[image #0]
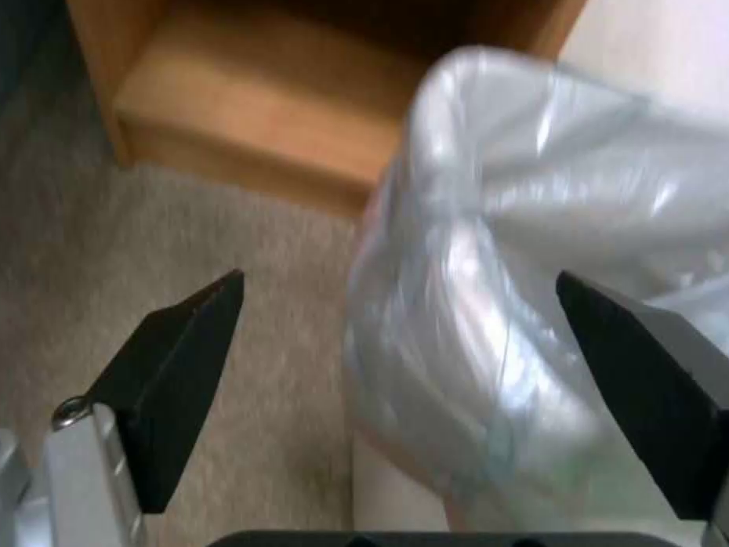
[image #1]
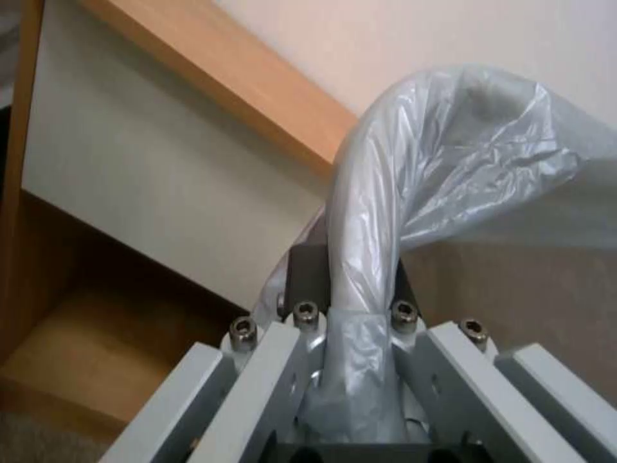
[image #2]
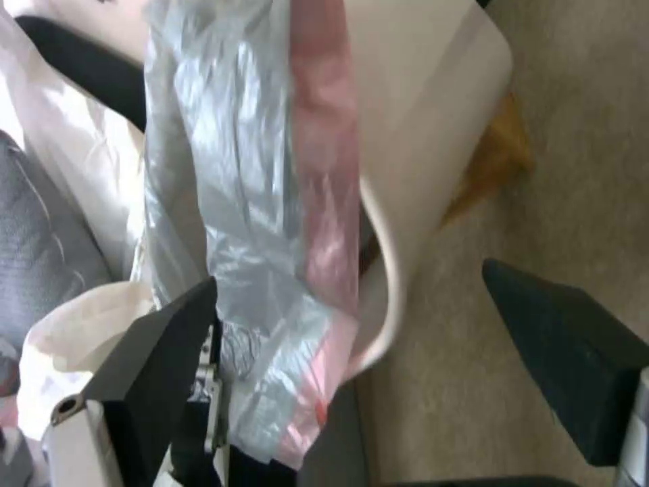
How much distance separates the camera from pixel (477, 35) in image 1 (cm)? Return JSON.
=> {"answer_cm": 54.1}
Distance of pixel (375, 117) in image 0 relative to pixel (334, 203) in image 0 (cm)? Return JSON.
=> {"answer_cm": 8.9}
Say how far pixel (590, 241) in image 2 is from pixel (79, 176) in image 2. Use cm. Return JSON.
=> {"answer_cm": 88.0}
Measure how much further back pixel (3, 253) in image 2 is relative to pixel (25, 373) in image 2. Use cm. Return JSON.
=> {"answer_cm": 20.5}
